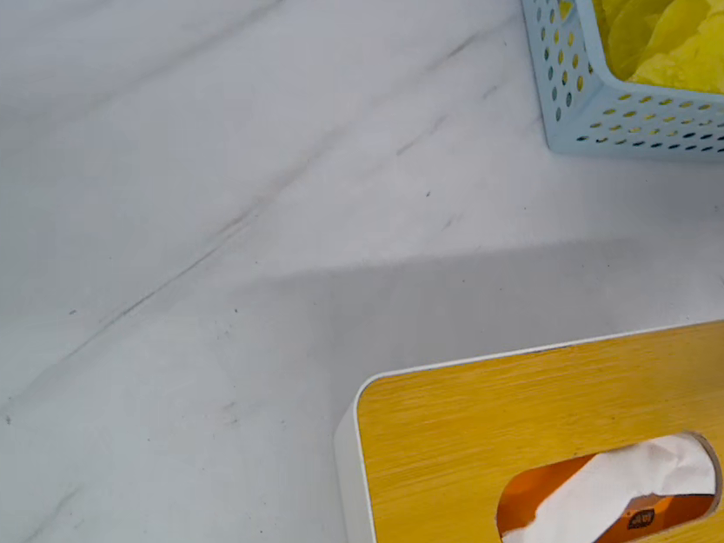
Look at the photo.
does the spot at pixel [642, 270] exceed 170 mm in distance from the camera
yes
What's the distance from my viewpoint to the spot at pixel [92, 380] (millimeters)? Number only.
299
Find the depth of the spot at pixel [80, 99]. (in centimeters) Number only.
34.6
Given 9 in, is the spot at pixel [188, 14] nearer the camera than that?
no
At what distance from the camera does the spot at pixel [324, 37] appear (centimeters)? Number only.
38.9
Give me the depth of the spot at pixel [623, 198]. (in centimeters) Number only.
39.6
